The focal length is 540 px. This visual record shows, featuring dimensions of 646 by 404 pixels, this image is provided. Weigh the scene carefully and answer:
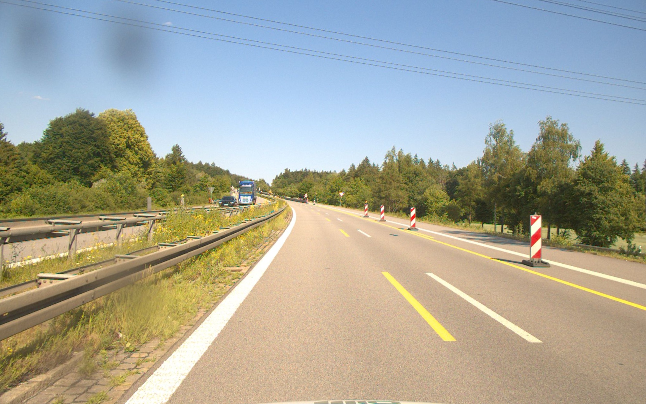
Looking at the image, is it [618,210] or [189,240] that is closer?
[189,240]

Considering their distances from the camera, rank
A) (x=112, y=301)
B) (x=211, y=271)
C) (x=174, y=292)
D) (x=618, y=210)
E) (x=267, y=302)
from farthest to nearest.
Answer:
(x=618, y=210) > (x=211, y=271) > (x=267, y=302) > (x=174, y=292) > (x=112, y=301)

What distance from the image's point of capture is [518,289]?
9.73 meters

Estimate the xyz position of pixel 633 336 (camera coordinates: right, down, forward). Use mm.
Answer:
(3581, 1543, 6378)

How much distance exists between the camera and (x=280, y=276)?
1141 centimetres

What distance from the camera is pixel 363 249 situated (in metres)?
17.8

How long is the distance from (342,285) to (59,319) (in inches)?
242

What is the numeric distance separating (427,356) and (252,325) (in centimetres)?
241

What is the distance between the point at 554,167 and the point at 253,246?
2277 inches

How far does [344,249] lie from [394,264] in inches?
169

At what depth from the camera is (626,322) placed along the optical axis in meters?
7.07

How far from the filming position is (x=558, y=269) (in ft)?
41.4

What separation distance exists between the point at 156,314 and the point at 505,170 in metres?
77.8

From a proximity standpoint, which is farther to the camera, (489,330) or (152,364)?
(489,330)

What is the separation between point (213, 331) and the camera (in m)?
6.53

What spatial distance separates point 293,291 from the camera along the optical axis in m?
9.59

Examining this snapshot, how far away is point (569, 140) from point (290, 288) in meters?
67.1

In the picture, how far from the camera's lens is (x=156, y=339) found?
19.9 feet

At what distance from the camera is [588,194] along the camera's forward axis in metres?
57.8

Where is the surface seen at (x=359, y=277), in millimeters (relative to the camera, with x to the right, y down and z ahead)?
(640, 1556, 11228)

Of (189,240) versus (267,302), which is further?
(189,240)

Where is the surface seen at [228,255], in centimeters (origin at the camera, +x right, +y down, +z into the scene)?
(-243, 131, 1320)

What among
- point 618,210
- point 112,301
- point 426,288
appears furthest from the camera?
point 618,210
